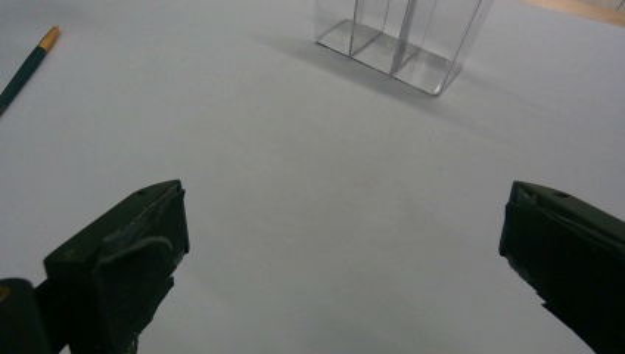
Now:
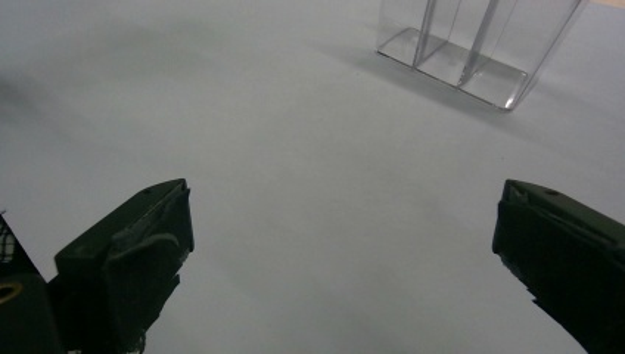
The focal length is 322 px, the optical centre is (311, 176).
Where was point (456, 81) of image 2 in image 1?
[388, 70]
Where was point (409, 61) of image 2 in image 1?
[345, 51]
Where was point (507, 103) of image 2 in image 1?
[436, 90]
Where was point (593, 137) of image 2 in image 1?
[507, 119]
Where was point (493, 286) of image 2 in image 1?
[421, 256]
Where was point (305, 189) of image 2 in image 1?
[245, 177]
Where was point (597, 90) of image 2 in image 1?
[511, 77]
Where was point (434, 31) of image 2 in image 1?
[367, 22]
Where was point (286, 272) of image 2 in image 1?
[226, 258]
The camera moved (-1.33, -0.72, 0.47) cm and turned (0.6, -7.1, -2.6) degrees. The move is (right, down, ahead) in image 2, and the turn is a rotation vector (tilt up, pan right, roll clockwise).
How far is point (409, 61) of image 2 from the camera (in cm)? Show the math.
In image 1: (345, 51)
Lens distortion: small
Corrected for the turn = (345, 51) rotated by (-0.6, 7.1, 2.6) degrees = (392, 55)
Disparity in x = 392 - 409 = -17 px
Pixels from centre = 392 - 311 = 81 px
Depth = (focal length · move right - pixels from centre · move ahead) / disparity = (322 · (-1.33) - 81 · 0.47) / (-17) = (-428.26 - 38.07) / (-17) = -466.33 / (-17) = 27.4 cm
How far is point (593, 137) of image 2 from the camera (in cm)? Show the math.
In image 1: (507, 119)
Lens distortion: small
Corrected for the turn = (507, 119) rotated by (-0.6, 7.1, 2.6) degrees = (569, 128)
Disparity in x = 569 - 593 = -24 px
Pixels from centre = 569 - 311 = 258 px
Depth = (focal length · move right - pixels from centre · move ahead) / disparity = (322 · (-1.33) - 258 · 0.47) / (-24) = (-428.26 - 121.26) / (-24) = -549.52 / (-24) = 22.9 cm
